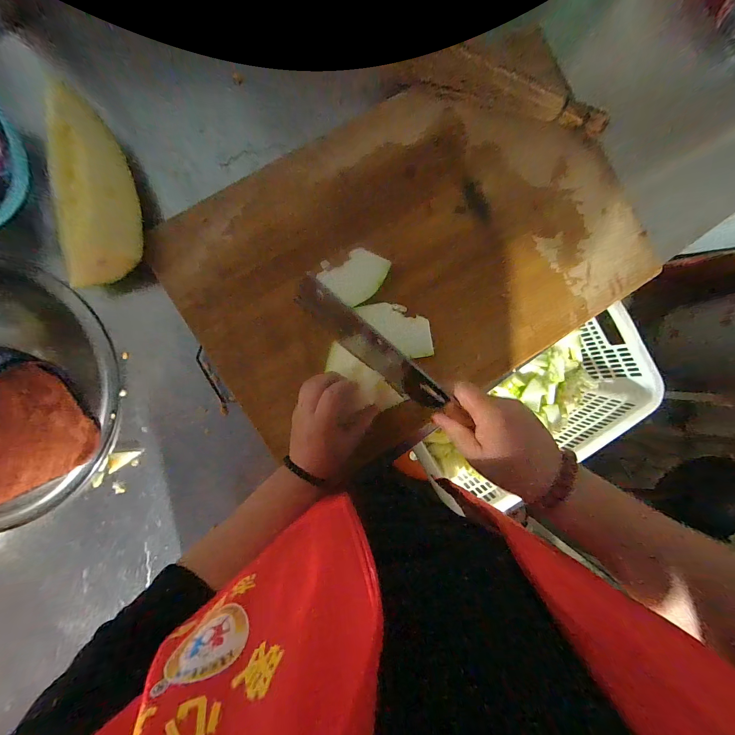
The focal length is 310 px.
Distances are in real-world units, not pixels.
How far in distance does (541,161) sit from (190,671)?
2.138ft

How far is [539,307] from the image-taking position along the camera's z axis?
0.468 meters

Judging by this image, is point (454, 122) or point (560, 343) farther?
point (560, 343)

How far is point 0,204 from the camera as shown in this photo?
15.29 inches

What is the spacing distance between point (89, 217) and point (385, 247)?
37.0 centimetres

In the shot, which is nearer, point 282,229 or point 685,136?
point 282,229

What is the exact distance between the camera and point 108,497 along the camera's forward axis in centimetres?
44.1

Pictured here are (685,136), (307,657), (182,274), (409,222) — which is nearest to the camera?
(307,657)

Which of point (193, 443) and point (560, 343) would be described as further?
point (560, 343)

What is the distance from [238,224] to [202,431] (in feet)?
0.984

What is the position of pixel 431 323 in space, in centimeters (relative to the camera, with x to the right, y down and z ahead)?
(9.4, -6.5, 45.7)

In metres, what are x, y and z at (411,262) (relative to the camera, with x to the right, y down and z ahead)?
(0.066, -0.155, 0.459)

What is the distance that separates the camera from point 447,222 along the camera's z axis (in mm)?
460

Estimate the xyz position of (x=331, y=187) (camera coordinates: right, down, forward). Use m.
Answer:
(-0.050, -0.251, 0.434)

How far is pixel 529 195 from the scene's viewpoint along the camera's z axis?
47.7cm

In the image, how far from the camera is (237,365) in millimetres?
429

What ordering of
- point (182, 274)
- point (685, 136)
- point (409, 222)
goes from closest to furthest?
point (182, 274)
point (409, 222)
point (685, 136)

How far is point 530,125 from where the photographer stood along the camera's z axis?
456 mm

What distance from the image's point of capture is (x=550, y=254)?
47.4 centimetres

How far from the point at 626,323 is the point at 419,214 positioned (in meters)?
0.555

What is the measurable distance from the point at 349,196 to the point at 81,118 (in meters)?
0.331

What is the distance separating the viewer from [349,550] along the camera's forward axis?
0.192m

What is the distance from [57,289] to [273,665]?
52.2 cm
